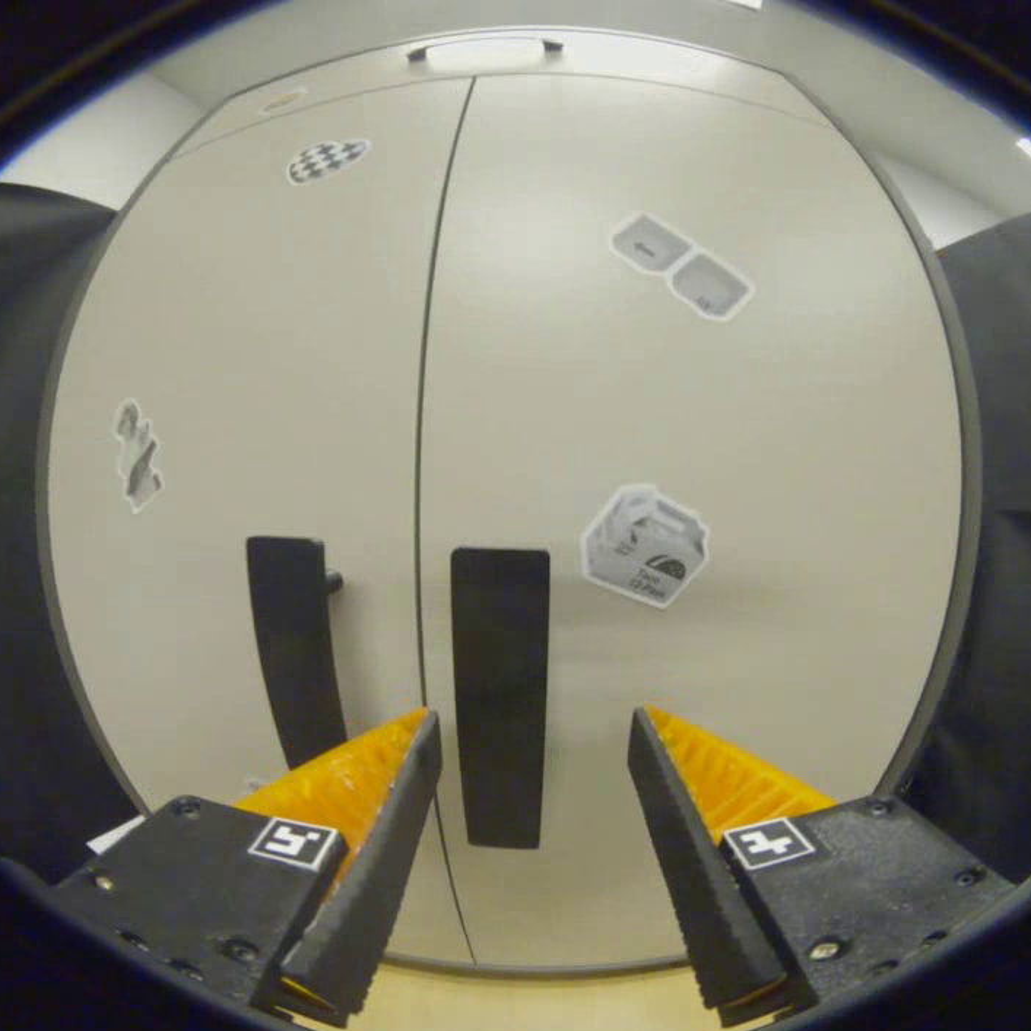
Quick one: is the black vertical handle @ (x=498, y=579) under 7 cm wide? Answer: yes
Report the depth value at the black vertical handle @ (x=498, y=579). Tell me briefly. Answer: From where the picture was taken, the black vertical handle @ (x=498, y=579) is about 14.9 cm away.
